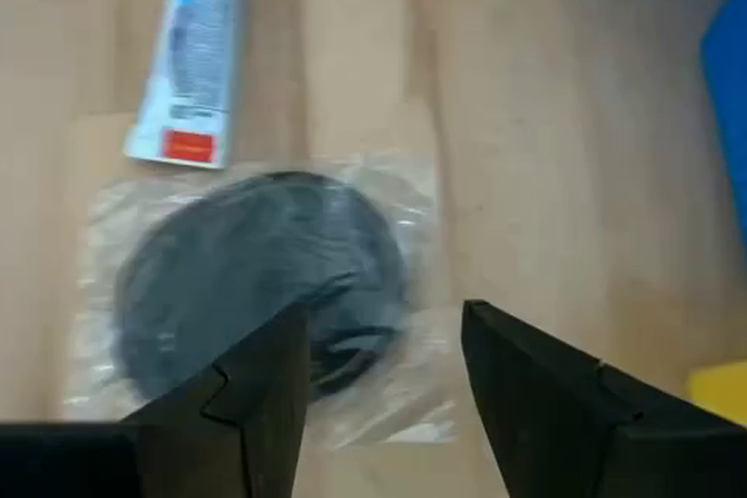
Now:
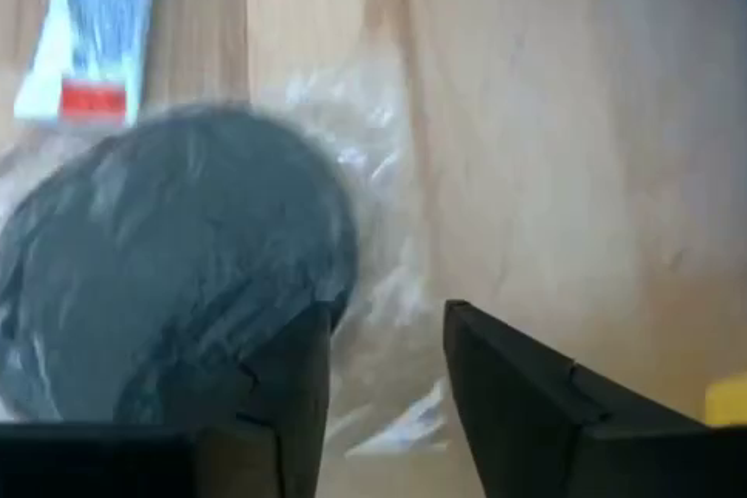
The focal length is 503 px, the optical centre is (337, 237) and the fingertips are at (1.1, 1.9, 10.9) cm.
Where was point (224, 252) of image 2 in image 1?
[300, 280]
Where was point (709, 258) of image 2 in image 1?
[666, 284]
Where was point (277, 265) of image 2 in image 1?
[340, 291]
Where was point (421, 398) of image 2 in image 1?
[443, 396]
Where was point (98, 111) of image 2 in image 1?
[193, 156]
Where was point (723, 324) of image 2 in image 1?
[676, 333]
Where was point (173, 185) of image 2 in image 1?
[261, 222]
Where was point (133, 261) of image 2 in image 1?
[233, 286]
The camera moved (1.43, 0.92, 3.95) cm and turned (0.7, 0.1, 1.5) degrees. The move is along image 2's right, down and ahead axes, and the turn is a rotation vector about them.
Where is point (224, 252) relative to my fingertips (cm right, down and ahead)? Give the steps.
In image 1: (300, 280)
Lens distortion: small
With the camera's turn undone = (300, 280) rotated by (-0.7, -0.1, -1.5) degrees = (300, 287)
Shift in x = 300 - 224 = 76 px
Pixels from centre = 300 - 337 = -37 px
Depth = (focal length * move right - pixels from centre * move ahead) / shift = (503 * 1.43 - (-37) * 3.95) / 76 = (719.29 - (-146.15)) / 76 = 865.44 / 76 = 11.4 cm
Right of the camera = (x - centre x) * depth / focal length = (224 - 337) * 11.4 / 503 = -2.6 cm
Down from the camera = (y - centre y) * depth / focal length = (252 - 237) * 11.4 / 503 = 0.3 cm
From the fingertips = (right, down, depth) - fingertips = (-2.6, 0.3, 11.4) - (1.1, 1.9, 10.9) = (-3.7, -1.6, 0.5) cm
Between the fingers? maybe
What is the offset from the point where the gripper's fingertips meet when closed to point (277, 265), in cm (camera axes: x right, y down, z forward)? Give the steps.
In image 1: (340, 291)
Lens distortion: small
With the camera's turn undone = (340, 291) rotated by (-0.7, -0.1, -1.5) degrees = (341, 297)
Shift in x = 341 - 277 = 64 px
Pixels from centre = 341 - 337 = 4 px
Depth = (focal length * move right - pixels from centre * move ahead) / shift = (503 * 1.43 - 4 * 3.95) / 64 = (719.29 - 15.8) / 64 = 703.49 / 64 = 11.0 cm
Right of the camera = (x - centre x) * depth / focal length = (277 - 337) * 11.0 / 503 = -1.3 cm
Down from the camera = (y - centre y) * depth / focal length = (265 - 237) * 11.0 / 503 = 0.6 cm
From the fingertips = (right, down, depth) - fingertips = (-1.3, 0.6, 11.0) - (1.1, 1.9, 10.9) = (-2.4, -1.3, 0.1) cm
Between the fingers? maybe
